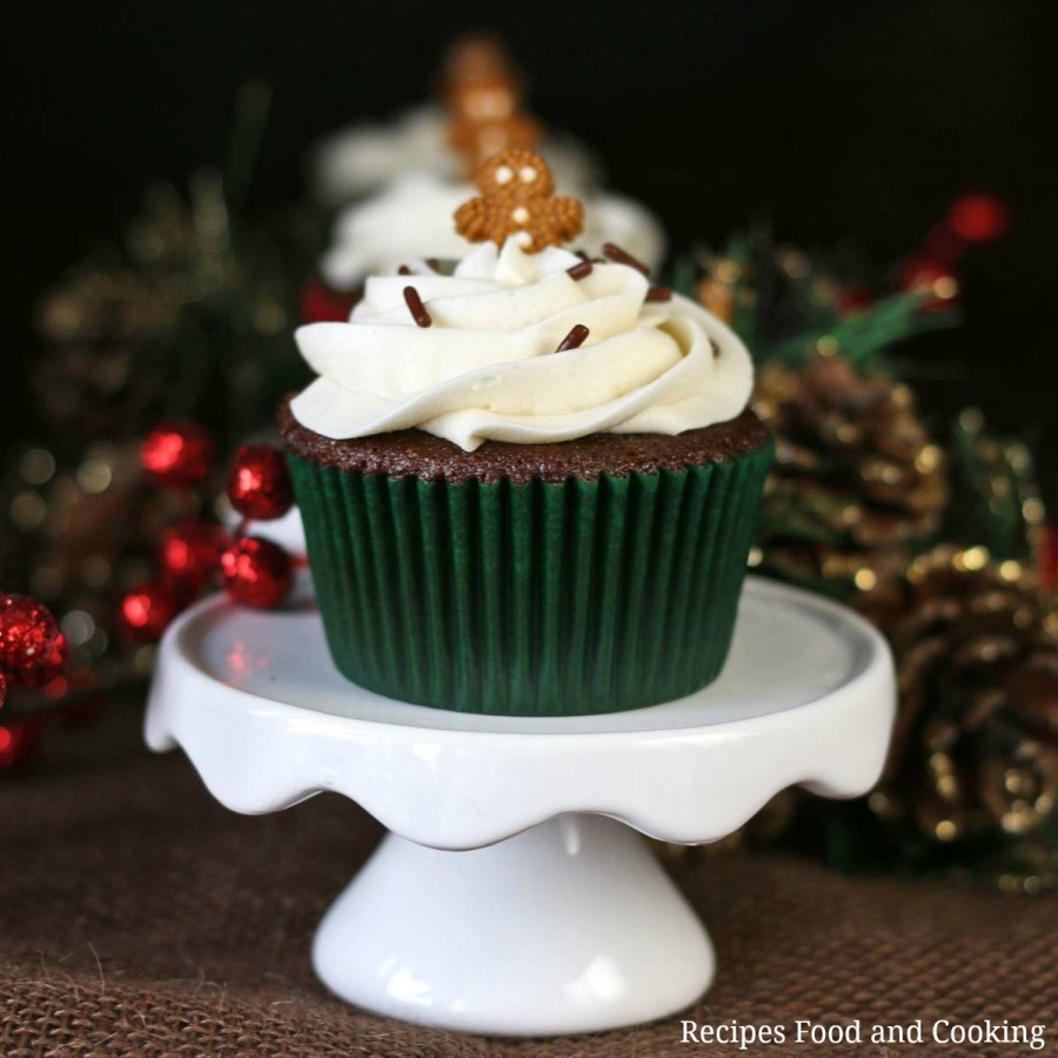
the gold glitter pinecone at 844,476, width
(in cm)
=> Something like 4.1 cm.
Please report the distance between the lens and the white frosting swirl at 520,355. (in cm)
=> The white frosting swirl at 520,355 sits about 32.7 cm away.
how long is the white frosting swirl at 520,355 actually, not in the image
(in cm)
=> Estimated 6.2 cm.
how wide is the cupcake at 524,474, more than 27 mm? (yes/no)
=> Yes
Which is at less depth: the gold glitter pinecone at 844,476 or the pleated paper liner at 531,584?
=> The pleated paper liner sits closer.
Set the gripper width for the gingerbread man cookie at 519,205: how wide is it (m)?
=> roughly 0.018 m
